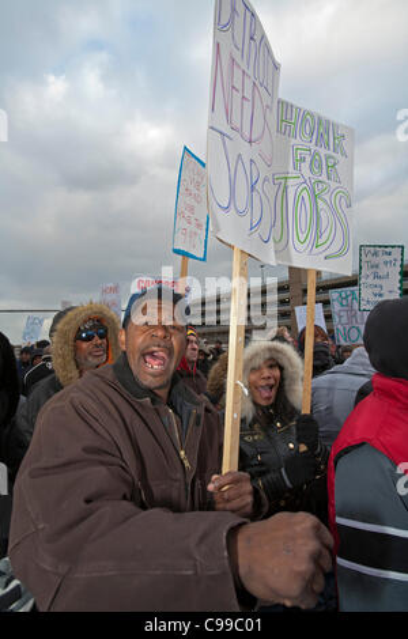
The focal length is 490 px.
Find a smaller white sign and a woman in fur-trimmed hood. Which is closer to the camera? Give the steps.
Smaller white sign: at (191, 208), depth ≈ 278.4 cm
Woman in fur-trimmed hood: at (280, 431), depth ≈ 191.5 cm
Comparison: 191.5 < 278.4
Closer to the camera: woman in fur-trimmed hood
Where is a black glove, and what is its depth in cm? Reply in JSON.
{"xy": [308, 433], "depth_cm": 168.6}
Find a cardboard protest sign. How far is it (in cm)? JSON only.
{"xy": [312, 191], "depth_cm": 184.7}
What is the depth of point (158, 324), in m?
1.302
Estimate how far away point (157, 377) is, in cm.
121.2
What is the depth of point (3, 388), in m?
1.553
